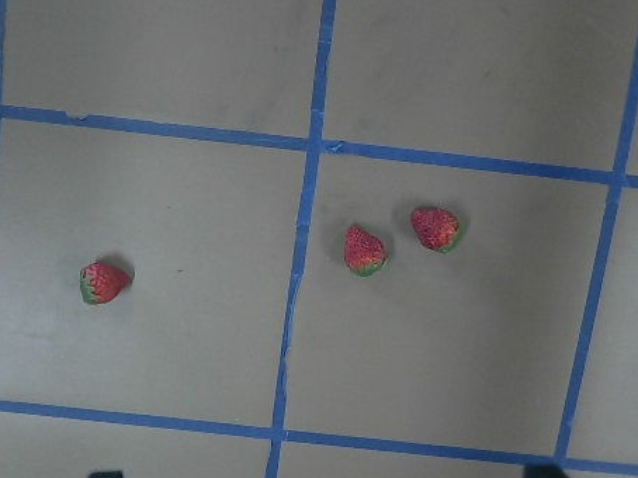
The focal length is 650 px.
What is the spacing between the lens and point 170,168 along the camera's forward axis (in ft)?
1.62

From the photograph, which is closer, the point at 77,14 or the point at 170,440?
the point at 77,14

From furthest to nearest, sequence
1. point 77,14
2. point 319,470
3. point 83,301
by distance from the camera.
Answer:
point 319,470, point 83,301, point 77,14

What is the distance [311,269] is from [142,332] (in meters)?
0.14

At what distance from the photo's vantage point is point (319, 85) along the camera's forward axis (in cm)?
49.4

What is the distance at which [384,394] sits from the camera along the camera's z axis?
533 millimetres

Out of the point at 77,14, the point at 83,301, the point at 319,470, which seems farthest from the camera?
the point at 319,470

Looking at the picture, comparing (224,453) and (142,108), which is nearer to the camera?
(142,108)

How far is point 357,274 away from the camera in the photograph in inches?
20.32

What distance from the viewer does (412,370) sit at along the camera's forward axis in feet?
1.75

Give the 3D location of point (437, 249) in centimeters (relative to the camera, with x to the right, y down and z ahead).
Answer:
(8.8, 0.8, 49.2)

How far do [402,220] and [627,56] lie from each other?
20.5 centimetres

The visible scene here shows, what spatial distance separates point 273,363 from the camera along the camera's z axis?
0.52 metres

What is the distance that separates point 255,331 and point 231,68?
20.4cm

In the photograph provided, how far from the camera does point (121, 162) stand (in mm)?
490

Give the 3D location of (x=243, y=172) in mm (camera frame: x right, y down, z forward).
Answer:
(-58, -51, 499)

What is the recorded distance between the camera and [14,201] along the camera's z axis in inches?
19.19

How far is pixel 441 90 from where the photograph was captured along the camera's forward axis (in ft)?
1.64

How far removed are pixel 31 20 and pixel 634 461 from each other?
0.59 m

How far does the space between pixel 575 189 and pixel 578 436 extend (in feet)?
0.67

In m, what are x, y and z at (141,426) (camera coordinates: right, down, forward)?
(-0.145, 0.153, 0.522)

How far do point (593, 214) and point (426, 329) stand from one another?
0.16 m
